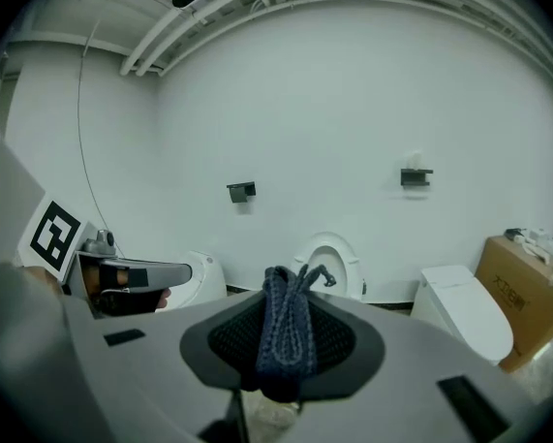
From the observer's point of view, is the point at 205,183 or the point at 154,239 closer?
the point at 205,183

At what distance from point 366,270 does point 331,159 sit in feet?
2.65

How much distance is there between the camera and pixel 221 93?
917mm

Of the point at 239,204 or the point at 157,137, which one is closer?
the point at 239,204

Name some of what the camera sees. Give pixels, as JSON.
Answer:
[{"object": "dark blue knitted cloth", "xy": [285, 330]}]

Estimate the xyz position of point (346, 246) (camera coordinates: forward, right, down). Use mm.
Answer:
(622, 318, 116)

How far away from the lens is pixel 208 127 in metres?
1.04

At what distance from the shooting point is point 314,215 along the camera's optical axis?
0.95m

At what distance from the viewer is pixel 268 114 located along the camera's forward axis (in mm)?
860

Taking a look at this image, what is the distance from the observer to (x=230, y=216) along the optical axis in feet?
3.94

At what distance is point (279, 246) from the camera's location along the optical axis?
3.668ft

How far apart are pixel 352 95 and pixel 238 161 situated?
883 millimetres

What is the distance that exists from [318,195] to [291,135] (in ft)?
1.39

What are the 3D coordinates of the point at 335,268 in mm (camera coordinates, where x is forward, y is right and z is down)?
(670, 289, 230)

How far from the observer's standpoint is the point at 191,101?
1.02 m

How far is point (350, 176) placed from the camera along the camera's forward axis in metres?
0.81

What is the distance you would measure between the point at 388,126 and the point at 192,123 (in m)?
1.53
